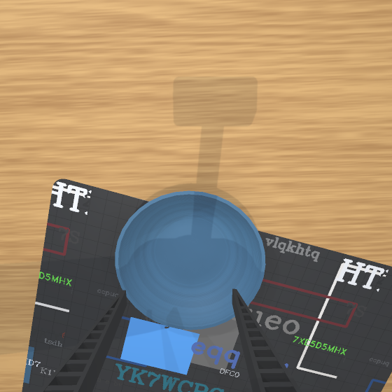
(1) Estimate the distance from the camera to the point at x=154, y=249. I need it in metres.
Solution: Maybe 0.24 m.
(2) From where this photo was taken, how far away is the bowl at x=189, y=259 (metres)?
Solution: Around 0.24 m.
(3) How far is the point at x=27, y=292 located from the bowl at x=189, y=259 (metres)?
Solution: 0.18 m or so.
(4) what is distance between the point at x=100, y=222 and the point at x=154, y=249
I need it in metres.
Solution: Around 0.06 m.
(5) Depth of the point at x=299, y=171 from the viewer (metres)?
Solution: I'd estimate 0.22 m.
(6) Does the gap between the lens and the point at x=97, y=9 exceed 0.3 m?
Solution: No
